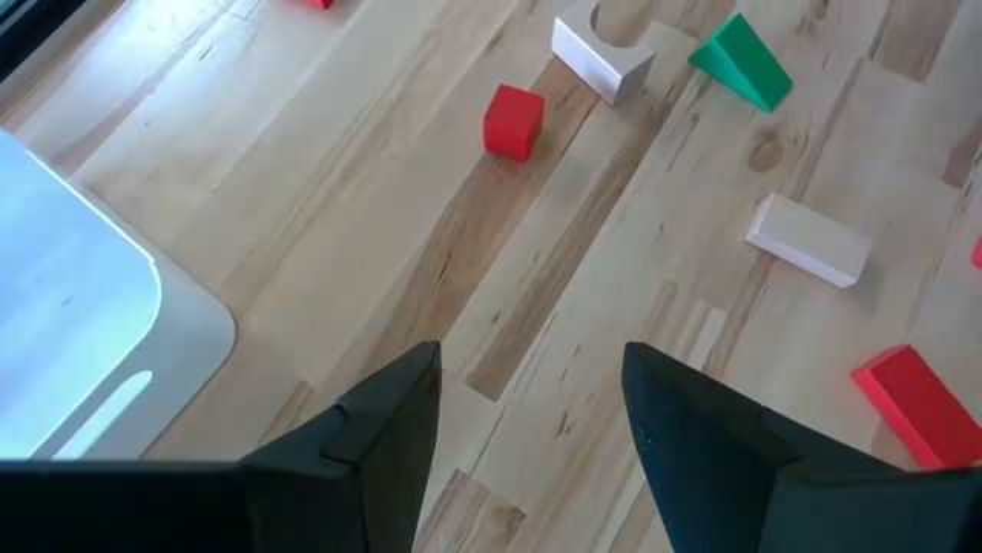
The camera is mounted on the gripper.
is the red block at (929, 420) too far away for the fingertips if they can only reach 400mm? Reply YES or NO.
NO
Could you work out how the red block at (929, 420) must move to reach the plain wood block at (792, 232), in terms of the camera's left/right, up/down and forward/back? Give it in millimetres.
51 left; 99 up; 32 forward
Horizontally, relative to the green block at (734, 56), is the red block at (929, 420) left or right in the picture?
right
